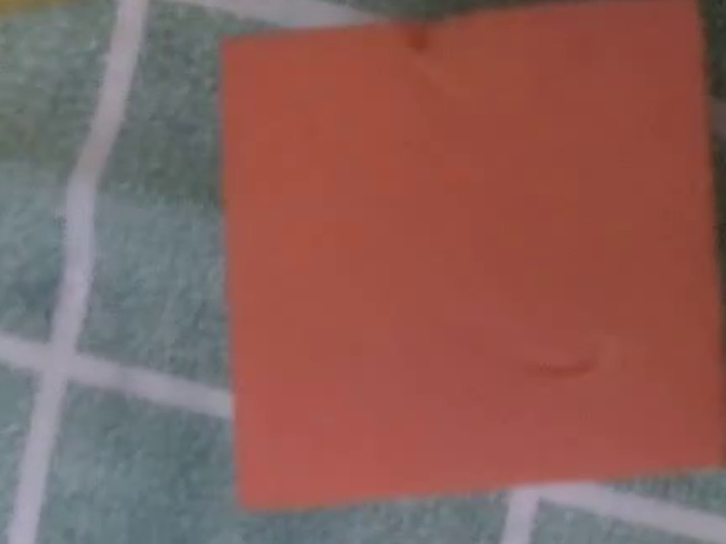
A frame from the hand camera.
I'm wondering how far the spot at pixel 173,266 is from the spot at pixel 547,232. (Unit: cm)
It's about 5 centimeters.
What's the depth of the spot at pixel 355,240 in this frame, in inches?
It's roughly 5 inches from the lens.
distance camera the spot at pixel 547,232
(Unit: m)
Roughly 0.12 meters.
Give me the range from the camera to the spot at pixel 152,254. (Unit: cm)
16 centimeters.
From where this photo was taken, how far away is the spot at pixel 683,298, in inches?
Approximately 5 inches.
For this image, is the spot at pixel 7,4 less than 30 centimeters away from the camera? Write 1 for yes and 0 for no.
1
